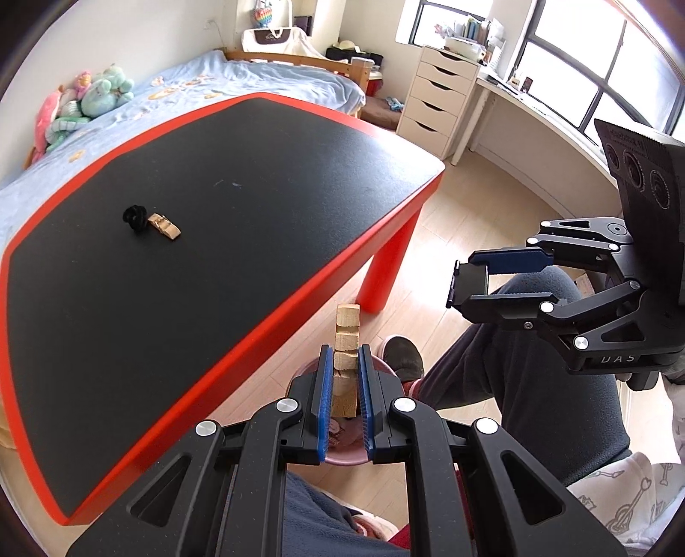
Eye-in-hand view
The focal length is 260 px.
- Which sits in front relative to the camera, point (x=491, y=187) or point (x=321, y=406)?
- Point (x=321, y=406).
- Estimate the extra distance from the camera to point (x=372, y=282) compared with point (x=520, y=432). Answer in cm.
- 44.4 centimetres.
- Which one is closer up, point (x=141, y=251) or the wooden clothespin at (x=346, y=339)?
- The wooden clothespin at (x=346, y=339).
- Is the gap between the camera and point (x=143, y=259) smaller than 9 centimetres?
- Nope.
